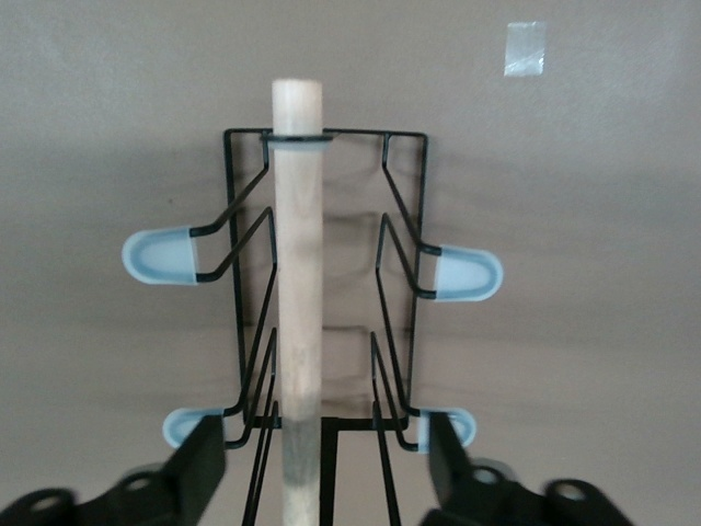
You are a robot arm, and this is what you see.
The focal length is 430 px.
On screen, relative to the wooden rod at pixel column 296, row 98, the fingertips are lower.
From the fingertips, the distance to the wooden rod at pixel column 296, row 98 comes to 0.120 m.
